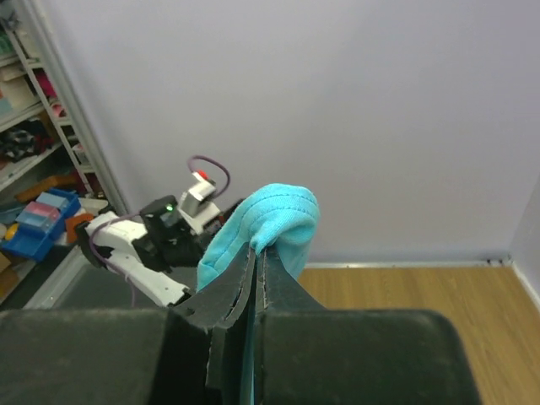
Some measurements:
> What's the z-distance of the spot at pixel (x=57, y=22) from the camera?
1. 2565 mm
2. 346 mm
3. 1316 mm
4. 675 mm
4
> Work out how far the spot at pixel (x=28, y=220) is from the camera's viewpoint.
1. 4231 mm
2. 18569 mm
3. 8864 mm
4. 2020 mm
4
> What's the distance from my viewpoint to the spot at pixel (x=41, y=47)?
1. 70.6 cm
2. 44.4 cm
1
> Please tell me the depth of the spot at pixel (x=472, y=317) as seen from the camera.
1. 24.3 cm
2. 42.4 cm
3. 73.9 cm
3
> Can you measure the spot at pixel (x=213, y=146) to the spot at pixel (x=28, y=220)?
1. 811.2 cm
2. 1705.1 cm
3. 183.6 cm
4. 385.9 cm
3
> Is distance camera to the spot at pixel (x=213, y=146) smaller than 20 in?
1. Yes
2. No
2
